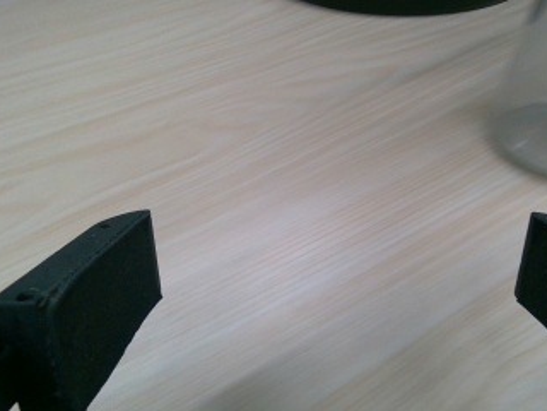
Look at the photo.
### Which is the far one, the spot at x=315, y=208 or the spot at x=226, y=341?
The spot at x=315, y=208.

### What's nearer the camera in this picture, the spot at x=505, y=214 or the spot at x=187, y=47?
The spot at x=505, y=214.

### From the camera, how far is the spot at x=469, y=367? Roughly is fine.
11 centimetres.

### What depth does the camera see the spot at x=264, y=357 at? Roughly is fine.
12 centimetres.

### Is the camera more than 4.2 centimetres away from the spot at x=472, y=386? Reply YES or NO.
YES.

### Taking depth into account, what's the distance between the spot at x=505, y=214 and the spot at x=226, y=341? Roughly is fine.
12 centimetres.

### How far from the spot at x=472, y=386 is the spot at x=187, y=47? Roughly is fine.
26 centimetres.

